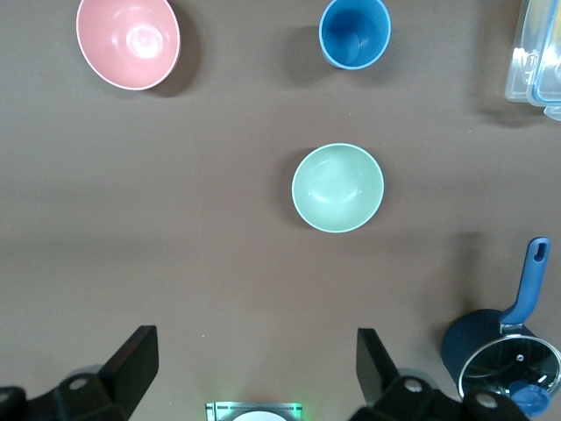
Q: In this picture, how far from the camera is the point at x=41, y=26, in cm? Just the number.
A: 48.7
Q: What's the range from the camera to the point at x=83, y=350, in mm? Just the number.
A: 648
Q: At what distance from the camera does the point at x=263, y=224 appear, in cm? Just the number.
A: 57.2
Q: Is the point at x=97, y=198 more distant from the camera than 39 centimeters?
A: Yes
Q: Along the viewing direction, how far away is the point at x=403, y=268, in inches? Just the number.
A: 23.4
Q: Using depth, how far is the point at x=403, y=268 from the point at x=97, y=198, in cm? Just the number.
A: 53.5
